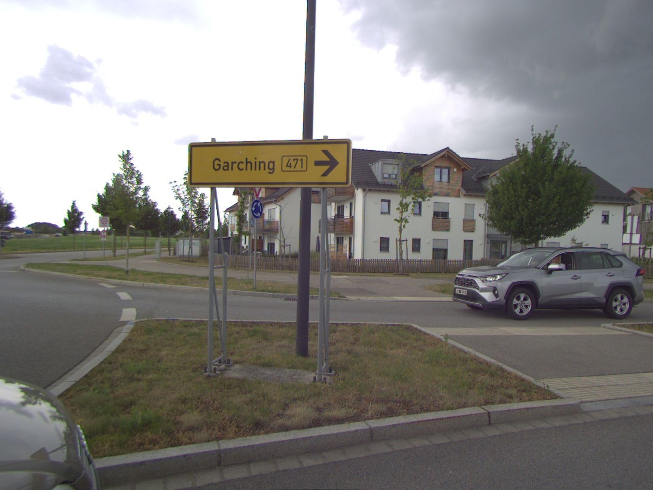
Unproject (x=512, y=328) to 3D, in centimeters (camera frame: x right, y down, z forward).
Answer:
(344, 148, 748)

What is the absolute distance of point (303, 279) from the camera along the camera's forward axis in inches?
674

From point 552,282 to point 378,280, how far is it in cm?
916

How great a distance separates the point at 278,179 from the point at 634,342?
6.43 meters

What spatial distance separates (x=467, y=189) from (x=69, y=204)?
1875 inches

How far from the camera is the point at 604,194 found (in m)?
36.6

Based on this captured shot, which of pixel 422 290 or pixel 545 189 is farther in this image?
pixel 545 189

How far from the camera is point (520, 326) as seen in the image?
25.0 ft

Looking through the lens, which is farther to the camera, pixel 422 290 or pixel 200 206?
pixel 200 206

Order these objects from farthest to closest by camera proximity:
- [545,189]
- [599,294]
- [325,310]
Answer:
[545,189]
[599,294]
[325,310]

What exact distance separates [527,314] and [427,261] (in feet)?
65.0

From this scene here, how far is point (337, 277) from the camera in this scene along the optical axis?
61.4ft

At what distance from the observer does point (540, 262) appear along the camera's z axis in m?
9.65

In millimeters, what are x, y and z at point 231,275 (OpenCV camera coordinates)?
(-4252, 1331, 17878)

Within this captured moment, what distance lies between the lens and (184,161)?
402 centimetres

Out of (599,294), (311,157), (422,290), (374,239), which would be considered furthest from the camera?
(374,239)

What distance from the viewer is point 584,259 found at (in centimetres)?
1125

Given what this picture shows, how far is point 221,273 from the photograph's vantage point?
1869 cm

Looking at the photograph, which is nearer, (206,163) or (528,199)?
(206,163)

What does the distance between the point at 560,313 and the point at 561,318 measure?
953 mm

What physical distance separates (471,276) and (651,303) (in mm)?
6587

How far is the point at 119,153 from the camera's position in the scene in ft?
58.5

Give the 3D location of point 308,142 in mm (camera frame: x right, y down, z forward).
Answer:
(-178, -981, 4006)
